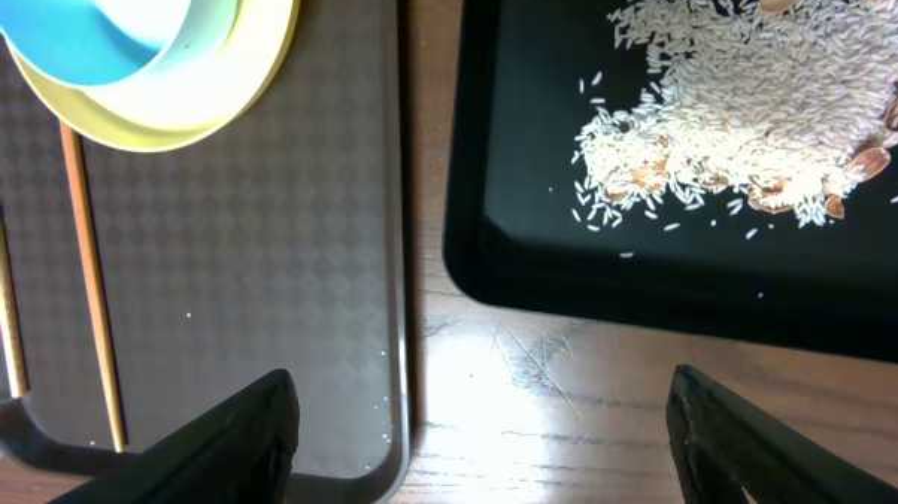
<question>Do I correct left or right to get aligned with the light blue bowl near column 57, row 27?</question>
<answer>left</answer>
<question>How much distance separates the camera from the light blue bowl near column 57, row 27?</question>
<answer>253 mm</answer>
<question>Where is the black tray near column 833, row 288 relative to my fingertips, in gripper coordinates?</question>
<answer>right: 167 mm, down: 45 mm, forward: 123 mm</answer>
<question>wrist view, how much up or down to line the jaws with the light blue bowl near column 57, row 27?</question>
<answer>up: 65 mm</answer>
